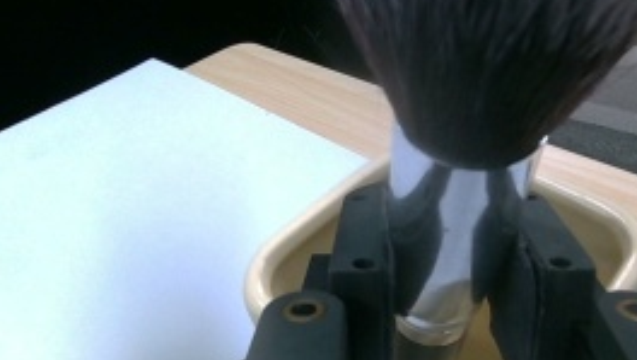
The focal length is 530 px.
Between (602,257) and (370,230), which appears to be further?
(602,257)

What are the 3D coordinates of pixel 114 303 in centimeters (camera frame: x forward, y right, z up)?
(29.2, -10.6, -6.5)

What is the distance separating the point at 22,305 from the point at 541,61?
320 millimetres

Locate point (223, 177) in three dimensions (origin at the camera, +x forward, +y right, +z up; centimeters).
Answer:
(36.3, -6.2, 0.1)

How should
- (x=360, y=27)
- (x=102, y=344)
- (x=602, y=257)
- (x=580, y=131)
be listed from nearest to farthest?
(x=360, y=27)
(x=602, y=257)
(x=102, y=344)
(x=580, y=131)

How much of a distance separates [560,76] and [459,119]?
13mm

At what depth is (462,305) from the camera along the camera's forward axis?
3.44 inches

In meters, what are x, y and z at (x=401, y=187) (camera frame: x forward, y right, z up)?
(0.080, 0.013, -0.001)

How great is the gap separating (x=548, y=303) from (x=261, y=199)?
273 millimetres

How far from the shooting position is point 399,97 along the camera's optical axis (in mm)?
69

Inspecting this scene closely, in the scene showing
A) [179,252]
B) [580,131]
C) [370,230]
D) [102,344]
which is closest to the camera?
[370,230]

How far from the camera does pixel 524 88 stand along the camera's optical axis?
0.197 feet

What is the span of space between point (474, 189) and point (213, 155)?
327 mm

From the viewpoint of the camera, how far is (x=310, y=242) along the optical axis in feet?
0.47

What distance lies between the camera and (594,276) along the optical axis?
70 mm

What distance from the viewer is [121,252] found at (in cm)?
32.4

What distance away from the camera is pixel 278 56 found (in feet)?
1.79

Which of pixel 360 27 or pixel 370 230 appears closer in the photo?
pixel 360 27

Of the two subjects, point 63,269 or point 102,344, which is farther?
point 63,269

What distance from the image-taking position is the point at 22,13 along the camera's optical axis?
3.305ft

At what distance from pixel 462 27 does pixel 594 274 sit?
0.132 feet

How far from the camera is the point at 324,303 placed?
0.236 ft
